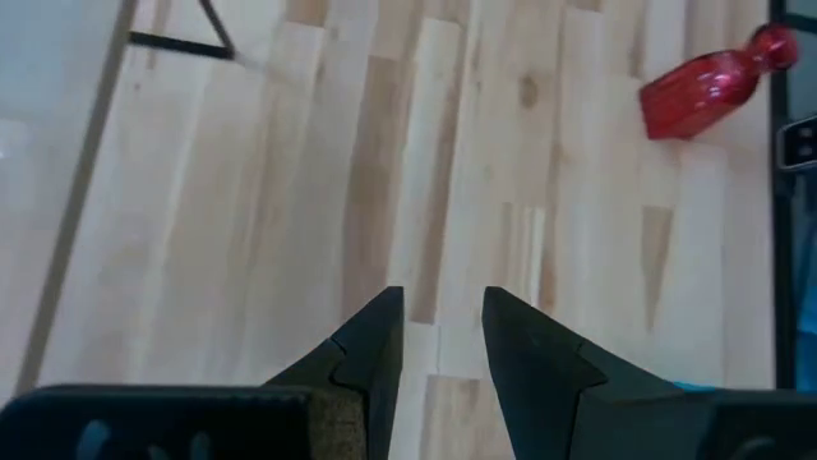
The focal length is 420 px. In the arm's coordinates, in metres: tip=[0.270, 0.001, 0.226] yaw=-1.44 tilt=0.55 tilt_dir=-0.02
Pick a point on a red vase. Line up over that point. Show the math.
Red vase: pixel (693, 96)
Where the gripper would land: (398, 313)
Offset right in the picture ≈ 0.245 m
Offset up in the picture ≈ 0.177 m
Picture right, in the arm's axes = (cos(yaw), sin(yaw)) = (cos(-1.44), sin(-1.44)) = (0.130, -0.991)
Picture up, in the arm's axes = (-sin(yaw), cos(yaw)) = (0.991, 0.130)
Move = offset right * picture right + offset up * picture up = 0.245 * (0.130, -0.991) + 0.177 * (0.991, 0.130) = (0.207, -0.220) m
Goal = tip + move = (0.270, 0.001) + (0.207, -0.220) = (0.477, -0.219) m
Distance to move = sqrt(0.207^2 + (-0.220)^2) = 0.302 m
Lined up already (within 0.02 m)? 0.302 >= 0.02, so no
